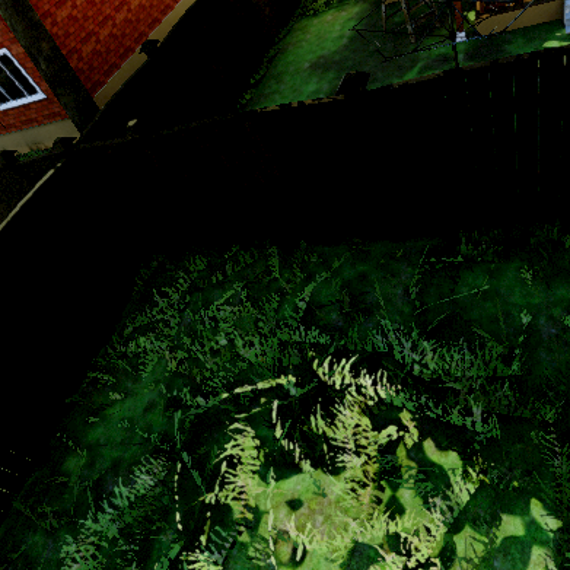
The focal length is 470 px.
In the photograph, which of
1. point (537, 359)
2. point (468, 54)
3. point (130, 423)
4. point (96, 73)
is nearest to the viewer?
point (537, 359)

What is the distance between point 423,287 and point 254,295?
2426 millimetres

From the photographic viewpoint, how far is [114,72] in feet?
47.9

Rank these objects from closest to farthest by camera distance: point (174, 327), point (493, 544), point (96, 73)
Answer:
point (493, 544), point (174, 327), point (96, 73)

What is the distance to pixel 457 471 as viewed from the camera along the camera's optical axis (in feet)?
15.1

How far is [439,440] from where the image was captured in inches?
191

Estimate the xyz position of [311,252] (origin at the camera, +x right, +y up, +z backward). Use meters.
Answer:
(0.44, 0.50, -7.32)

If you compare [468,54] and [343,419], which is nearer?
[343,419]

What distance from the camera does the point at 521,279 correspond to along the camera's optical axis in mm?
5618

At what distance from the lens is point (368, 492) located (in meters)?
4.79

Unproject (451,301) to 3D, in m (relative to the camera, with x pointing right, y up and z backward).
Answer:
(2.12, -0.20, -5.81)

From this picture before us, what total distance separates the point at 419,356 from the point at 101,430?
4519 mm

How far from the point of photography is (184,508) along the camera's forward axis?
549 cm

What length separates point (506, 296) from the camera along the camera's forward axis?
5552 mm

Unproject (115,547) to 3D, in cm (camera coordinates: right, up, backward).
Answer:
(-193, -304, -552)

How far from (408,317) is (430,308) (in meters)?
0.30

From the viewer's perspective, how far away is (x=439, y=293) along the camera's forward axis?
5940 mm

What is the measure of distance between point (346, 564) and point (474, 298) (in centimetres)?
332

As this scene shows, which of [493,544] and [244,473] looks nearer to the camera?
[493,544]

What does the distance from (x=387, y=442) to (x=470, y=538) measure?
3.92 ft

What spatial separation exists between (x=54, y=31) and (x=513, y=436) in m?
14.5

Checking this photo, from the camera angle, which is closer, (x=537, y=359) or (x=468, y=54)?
(x=537, y=359)

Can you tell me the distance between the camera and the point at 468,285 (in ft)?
19.2
